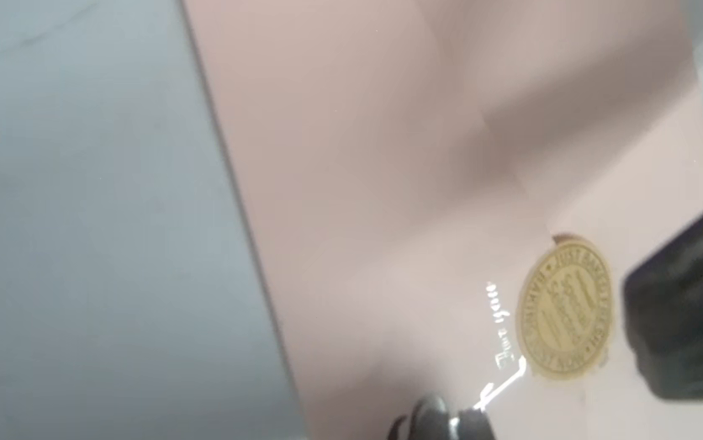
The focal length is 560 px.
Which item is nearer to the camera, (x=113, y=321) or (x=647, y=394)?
(x=113, y=321)

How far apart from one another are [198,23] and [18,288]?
0.038m

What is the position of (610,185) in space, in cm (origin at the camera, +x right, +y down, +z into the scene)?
(5.6, -0.7, 11.5)

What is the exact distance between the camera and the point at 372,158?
0.094 m

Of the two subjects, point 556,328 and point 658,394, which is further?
point 556,328

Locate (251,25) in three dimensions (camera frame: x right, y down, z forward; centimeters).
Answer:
(-1.4, -2.7, 8.4)

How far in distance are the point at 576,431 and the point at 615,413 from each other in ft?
0.037

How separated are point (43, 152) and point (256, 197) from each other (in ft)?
0.087

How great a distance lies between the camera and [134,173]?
0.082 metres

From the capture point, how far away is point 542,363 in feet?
0.370

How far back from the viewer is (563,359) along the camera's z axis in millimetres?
114

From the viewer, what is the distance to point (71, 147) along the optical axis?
0.258ft

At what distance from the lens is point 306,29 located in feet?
0.285

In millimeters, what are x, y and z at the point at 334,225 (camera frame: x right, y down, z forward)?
(-2, 0, 93)

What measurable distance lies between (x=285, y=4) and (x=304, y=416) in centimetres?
5.9

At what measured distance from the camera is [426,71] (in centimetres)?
9.5

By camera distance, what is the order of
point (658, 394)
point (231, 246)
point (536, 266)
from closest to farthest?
point (658, 394) → point (231, 246) → point (536, 266)

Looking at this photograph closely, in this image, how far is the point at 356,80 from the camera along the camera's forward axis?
0.091 m

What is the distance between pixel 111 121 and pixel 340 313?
4.2 cm

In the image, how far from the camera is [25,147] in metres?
0.077

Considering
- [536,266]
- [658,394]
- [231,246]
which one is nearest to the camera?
[658,394]

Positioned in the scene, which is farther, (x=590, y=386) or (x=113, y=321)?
(x=590, y=386)
